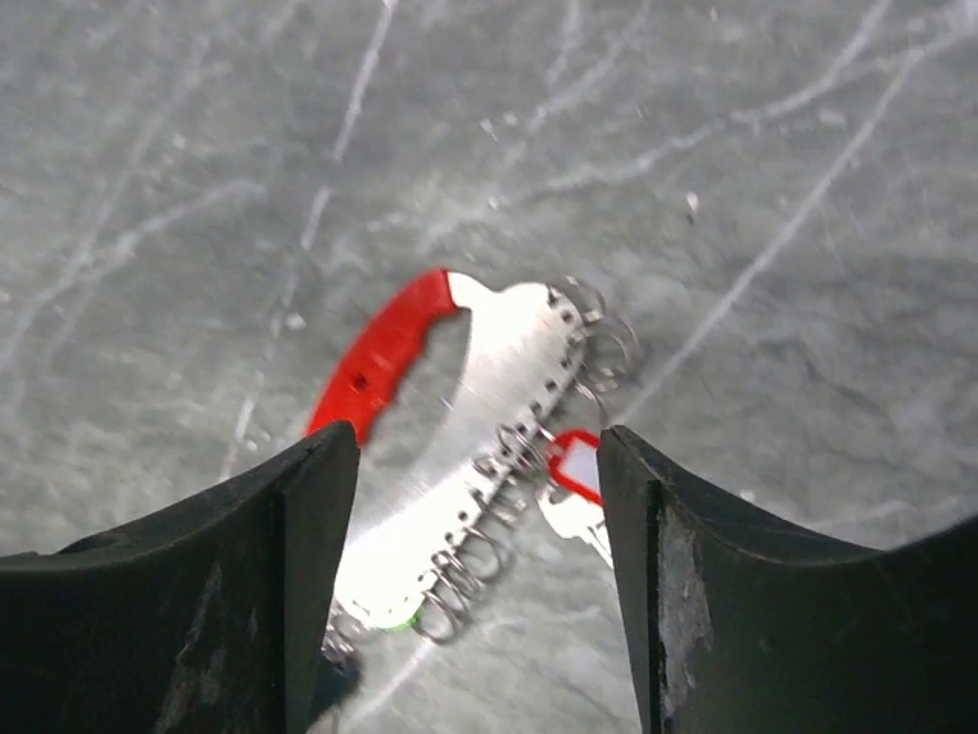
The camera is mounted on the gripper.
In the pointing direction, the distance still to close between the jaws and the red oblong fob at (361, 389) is 7 cm.
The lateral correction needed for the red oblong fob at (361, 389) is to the left.
